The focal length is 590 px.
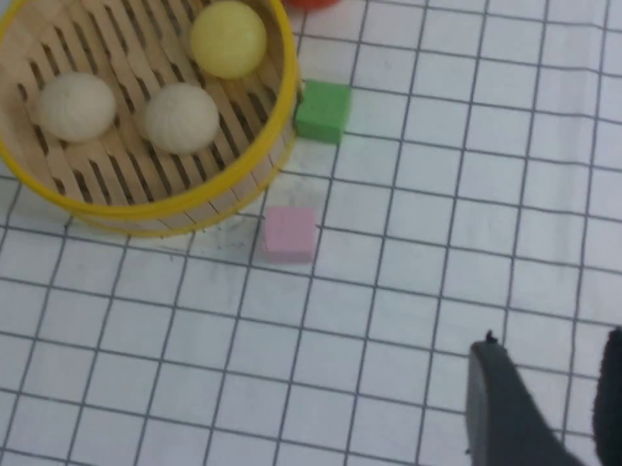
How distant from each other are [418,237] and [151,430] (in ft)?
0.792

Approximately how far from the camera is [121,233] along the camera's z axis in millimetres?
461

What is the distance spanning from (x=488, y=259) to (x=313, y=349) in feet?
0.479

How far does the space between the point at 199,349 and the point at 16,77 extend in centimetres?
24.9

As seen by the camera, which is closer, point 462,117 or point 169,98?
point 169,98

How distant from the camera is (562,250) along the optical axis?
0.432 m

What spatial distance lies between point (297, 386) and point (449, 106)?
0.248 meters

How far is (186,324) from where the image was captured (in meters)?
0.441

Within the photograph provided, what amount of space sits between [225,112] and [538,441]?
0.398 m

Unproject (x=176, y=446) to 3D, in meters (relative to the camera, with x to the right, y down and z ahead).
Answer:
(-0.096, 0.153, 0.421)

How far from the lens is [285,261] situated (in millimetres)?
438

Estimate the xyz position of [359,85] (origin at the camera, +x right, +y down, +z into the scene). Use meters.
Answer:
(0.040, -0.120, 0.480)

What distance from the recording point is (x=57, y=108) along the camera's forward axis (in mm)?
423

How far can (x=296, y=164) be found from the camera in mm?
467

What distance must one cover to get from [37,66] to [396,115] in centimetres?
28.3

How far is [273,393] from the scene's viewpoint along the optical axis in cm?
42.4

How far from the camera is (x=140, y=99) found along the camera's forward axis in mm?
459

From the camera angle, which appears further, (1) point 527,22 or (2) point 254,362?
(1) point 527,22

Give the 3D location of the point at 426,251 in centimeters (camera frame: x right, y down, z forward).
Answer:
(8.7, 1.4, 44.0)

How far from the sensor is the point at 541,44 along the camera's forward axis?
1.560 feet

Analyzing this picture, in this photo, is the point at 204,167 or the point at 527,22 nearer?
the point at 204,167
